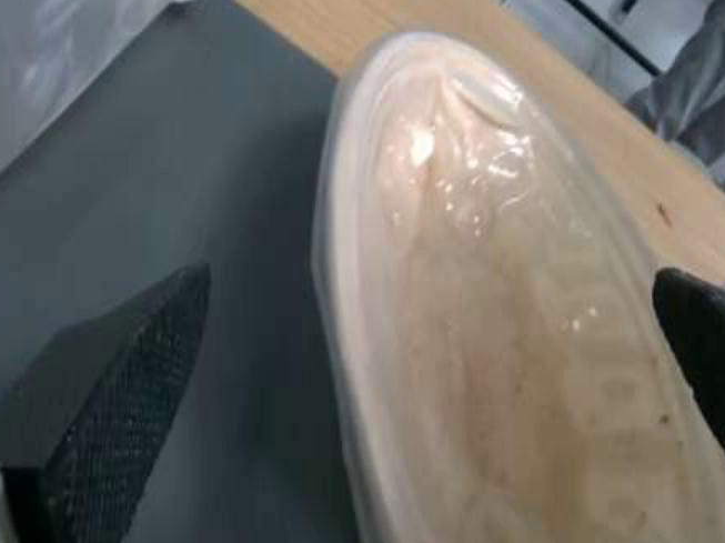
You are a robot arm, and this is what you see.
1. Between the point at 352,152 and the point at 591,360, how far is it? I need it in centimetres.
11.6 centimetres
2. Quick one: the point at 610,41 nearer the lens than the point at 188,42? (yes/no)
no
3. checking depth order, the point at 474,38 or the point at 591,360 nearer the camera?
the point at 591,360
4. Compute the norm of the vector from the point at 188,42 to the point at 474,38. I need it in centimetres.
24.6 centimetres
5. For the point at 275,364 and the point at 352,152, which is farther from the camera?
the point at 275,364
6. Straight-line distance, the point at 275,364 to the point at 610,41? I need it in centimetres.
274.5 centimetres
7. What's the distance from my viewpoint to the point at 180,180? I need it in centimetres.
21.2 centimetres
